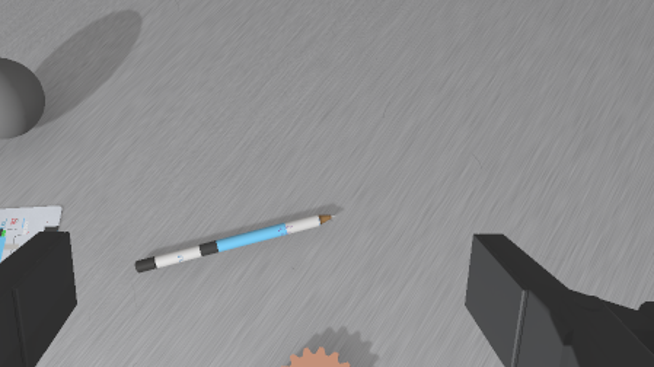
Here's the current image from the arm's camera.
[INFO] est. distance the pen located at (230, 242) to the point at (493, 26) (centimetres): 29
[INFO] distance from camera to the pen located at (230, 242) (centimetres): 38
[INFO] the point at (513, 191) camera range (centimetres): 41
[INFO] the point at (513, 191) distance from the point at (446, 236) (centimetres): 6
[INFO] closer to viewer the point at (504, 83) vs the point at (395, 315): point at (395, 315)
